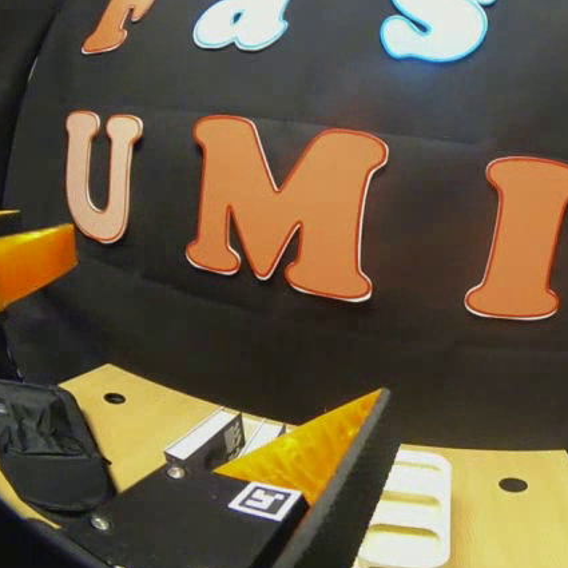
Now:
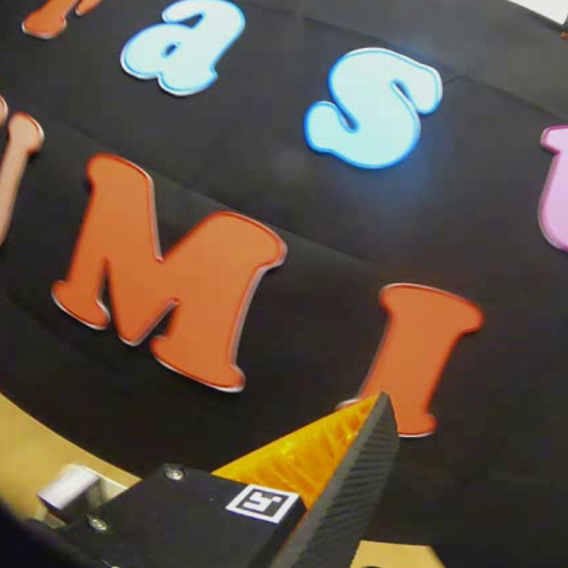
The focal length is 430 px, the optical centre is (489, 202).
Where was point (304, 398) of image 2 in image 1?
[427, 297]
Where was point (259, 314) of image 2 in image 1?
[376, 217]
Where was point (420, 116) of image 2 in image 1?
[484, 8]
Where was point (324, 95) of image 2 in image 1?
[391, 11]
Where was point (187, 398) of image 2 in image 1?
[322, 320]
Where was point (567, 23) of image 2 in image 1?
out of view
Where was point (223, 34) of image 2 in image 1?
out of view
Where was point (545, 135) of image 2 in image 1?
out of view
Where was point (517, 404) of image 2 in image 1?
out of view
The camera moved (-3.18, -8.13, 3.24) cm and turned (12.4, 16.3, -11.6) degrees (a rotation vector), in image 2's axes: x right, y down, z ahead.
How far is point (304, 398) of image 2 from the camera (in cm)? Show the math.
In image 1: (427, 297)
Lens distortion: too large to triangulate
Depth: about 54.5 cm
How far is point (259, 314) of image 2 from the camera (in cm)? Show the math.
In image 1: (376, 217)
Lens distortion: too large to triangulate
Depth: about 53.8 cm
